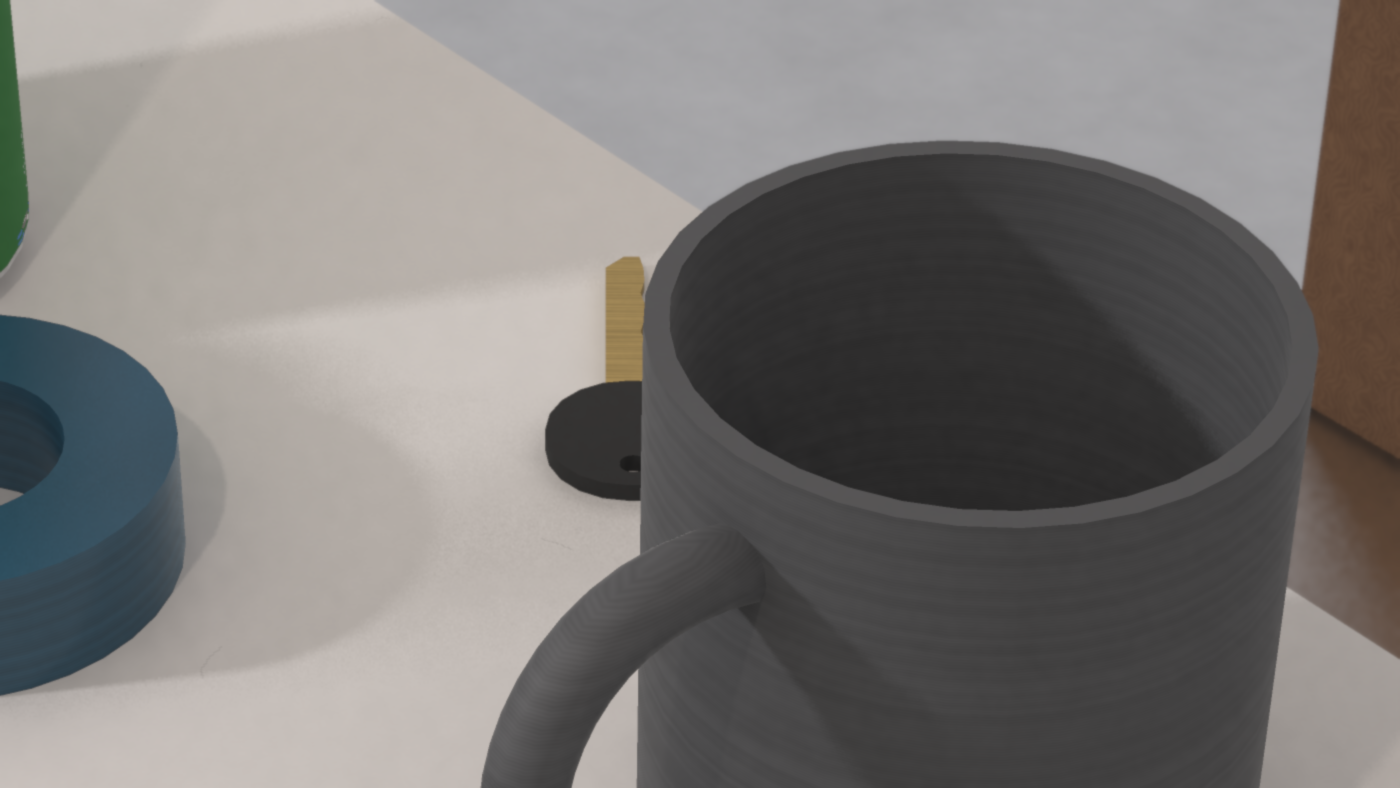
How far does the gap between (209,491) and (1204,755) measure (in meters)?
0.164

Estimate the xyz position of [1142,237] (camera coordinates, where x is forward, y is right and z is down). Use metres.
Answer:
(0.493, 0.054, -0.019)

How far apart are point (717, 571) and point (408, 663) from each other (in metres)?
0.103

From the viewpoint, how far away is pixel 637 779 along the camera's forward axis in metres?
0.503

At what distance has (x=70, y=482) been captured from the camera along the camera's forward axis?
53.6 cm

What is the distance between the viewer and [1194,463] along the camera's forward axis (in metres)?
0.502

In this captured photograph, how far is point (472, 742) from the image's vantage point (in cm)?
52.4

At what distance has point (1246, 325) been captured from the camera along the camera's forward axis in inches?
18.99

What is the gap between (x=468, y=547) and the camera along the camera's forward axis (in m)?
0.557

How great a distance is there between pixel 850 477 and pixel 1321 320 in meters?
1.604

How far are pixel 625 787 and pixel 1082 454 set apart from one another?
0.239ft

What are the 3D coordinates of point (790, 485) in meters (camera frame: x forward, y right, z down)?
(0.440, 0.010, 0.010)

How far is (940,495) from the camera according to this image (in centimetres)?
52.6

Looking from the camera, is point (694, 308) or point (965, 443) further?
point (965, 443)

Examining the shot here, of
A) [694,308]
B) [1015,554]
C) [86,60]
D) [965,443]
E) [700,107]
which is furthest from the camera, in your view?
[700,107]

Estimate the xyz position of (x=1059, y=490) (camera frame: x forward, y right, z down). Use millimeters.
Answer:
(521, 47, 13)

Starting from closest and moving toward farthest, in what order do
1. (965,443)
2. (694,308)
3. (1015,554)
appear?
(1015,554) < (694,308) < (965,443)

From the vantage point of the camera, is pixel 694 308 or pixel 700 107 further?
pixel 700 107

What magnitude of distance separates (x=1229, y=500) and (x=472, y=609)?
0.448ft

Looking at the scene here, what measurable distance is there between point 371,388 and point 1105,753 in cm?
16.6

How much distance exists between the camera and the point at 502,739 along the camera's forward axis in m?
0.438

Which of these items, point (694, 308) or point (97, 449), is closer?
point (694, 308)

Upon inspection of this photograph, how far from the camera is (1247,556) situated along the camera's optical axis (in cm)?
45.4
